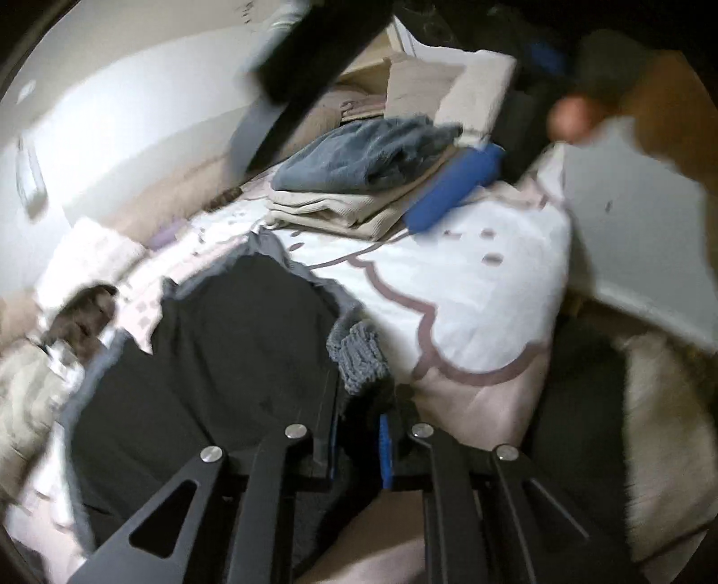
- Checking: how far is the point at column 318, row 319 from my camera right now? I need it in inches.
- 9.2 inches.
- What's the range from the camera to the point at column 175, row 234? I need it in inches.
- 28.8 inches.
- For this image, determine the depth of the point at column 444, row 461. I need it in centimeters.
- 6.2 centimeters.
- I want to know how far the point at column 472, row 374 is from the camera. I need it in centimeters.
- 16.6 centimeters.
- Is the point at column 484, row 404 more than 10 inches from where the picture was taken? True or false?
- False.
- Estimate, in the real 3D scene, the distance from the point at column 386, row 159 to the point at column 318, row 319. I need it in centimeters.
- 22.4 centimeters.
